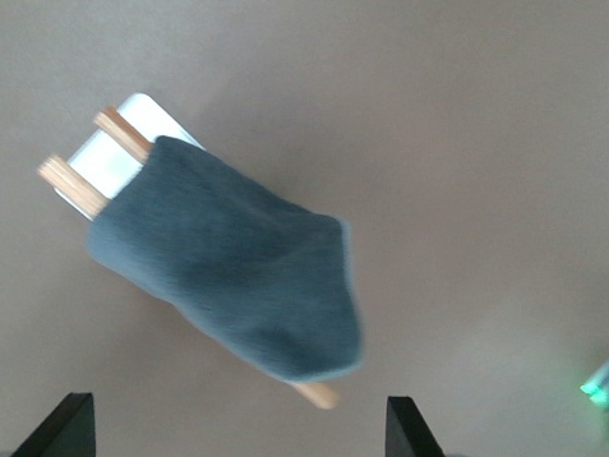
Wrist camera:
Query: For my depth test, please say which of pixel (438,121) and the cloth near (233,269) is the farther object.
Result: Pixel (438,121).
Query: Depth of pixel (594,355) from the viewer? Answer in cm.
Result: 57.8 centimeters.
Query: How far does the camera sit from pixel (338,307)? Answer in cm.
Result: 35.0 centimeters.
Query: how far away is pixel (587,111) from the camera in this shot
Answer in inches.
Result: 20.2 inches.
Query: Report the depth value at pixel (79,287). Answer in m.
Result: 0.401 meters.
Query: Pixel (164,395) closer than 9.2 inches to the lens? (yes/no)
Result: No.
